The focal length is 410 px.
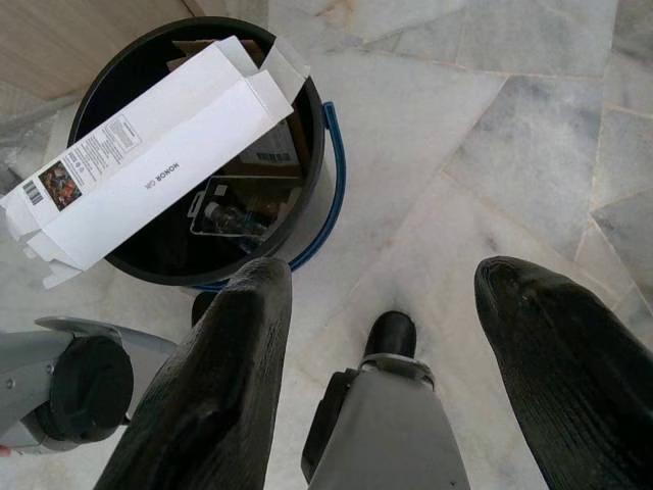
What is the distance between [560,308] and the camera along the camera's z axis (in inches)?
2.67

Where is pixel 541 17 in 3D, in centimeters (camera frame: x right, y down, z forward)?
(34.8, -34.9, 65.7)

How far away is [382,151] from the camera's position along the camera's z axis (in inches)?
26.37

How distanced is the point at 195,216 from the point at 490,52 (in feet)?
1.733

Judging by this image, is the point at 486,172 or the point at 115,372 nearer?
the point at 115,372

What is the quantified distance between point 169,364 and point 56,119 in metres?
0.942

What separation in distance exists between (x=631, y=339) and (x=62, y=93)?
1004mm

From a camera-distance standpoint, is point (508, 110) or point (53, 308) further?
point (53, 308)

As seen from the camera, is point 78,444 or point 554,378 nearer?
point 554,378

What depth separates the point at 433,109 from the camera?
667mm

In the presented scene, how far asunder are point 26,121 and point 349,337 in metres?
0.738

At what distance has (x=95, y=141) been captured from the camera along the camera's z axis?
0.418 metres

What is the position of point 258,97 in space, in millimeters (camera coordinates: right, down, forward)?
(-65, -144, 427)

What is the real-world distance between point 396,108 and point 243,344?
2.187ft

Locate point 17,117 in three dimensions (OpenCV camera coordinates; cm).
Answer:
(-57.9, -22.9, 79.8)

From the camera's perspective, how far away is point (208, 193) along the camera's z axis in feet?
2.044

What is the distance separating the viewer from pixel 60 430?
0.981 ft

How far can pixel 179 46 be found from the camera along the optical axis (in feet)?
1.653

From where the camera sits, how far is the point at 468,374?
0.613 meters

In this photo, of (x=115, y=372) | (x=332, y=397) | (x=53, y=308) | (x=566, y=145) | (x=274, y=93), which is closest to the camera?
(x=332, y=397)

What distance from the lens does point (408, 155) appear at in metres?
0.663

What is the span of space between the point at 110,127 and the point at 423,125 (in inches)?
17.91

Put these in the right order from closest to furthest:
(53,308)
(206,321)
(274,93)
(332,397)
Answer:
1. (206,321)
2. (332,397)
3. (274,93)
4. (53,308)
